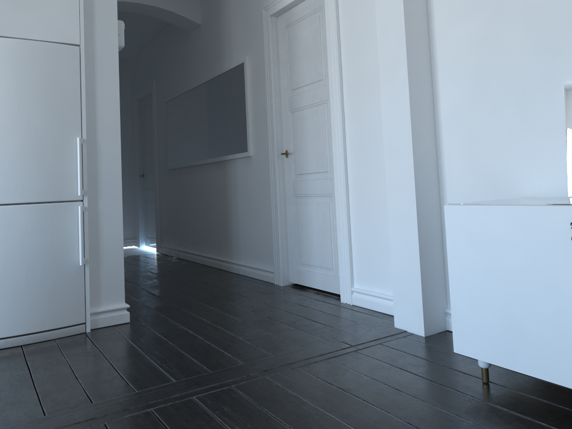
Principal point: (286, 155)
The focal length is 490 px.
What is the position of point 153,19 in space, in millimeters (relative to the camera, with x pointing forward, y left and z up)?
(6404, 1727, 1778)

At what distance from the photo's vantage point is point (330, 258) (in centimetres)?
374

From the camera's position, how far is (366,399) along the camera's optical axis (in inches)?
75.6

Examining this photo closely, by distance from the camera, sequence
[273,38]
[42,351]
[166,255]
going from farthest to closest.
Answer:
[166,255] → [273,38] → [42,351]

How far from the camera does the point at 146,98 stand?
7.67 meters

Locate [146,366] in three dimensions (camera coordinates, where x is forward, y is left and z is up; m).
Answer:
(2.39, 0.68, -1.03)

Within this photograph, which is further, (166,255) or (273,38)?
(166,255)

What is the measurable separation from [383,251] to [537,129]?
4.17ft

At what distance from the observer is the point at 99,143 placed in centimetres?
324

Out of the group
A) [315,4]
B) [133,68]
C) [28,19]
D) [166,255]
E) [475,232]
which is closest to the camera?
[475,232]

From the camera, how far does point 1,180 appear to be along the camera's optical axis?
9.34 feet

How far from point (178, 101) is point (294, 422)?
4999 millimetres

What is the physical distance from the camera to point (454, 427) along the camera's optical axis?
5.46 feet

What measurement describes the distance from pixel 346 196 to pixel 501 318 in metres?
1.68

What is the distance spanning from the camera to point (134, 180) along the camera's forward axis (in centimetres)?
803

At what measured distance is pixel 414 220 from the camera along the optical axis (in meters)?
2.70

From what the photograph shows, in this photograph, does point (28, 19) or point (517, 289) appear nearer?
point (517, 289)

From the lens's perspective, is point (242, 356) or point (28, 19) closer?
point (242, 356)

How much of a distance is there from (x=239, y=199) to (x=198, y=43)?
2.04 meters

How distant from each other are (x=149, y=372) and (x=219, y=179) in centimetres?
309

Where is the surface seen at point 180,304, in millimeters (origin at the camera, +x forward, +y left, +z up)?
(3697, 796, -1115)

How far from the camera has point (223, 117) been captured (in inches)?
203

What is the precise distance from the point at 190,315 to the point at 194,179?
2683 millimetres
